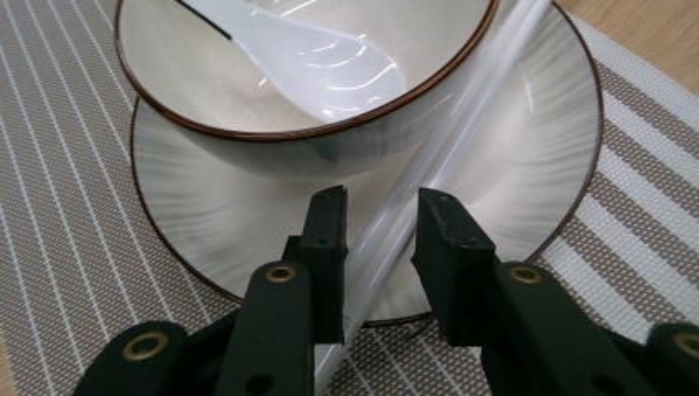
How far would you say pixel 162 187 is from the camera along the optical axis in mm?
138

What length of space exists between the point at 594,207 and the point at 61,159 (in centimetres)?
25.1

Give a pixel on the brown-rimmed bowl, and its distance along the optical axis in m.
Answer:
(272,144), 0.084 m

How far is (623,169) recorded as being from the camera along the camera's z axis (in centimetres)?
14.8

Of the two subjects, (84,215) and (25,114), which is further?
(25,114)

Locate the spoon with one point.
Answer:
[305, 66]

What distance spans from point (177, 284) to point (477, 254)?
0.420 ft

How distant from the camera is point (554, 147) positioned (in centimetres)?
13.2

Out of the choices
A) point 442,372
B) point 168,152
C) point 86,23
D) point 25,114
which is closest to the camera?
point 442,372

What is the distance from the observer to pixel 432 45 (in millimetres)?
141

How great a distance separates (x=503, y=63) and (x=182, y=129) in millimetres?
104

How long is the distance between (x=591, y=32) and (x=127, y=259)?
24.5cm

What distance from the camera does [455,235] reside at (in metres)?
0.074

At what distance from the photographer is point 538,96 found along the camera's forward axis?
0.146 m

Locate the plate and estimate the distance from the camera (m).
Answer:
(526, 155), 0.140 m

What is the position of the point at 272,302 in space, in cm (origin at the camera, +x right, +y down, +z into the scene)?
(-1.3, 1.8, 6.0)

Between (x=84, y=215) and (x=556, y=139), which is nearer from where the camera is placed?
(x=556, y=139)

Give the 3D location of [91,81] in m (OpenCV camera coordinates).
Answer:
(-0.145, -0.066, 0.201)

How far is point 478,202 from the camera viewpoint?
140 mm

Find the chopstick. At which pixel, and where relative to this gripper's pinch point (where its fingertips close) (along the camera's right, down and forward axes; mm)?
(427, 174), offset (15, -14, 2)

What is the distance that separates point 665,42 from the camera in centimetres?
17.0
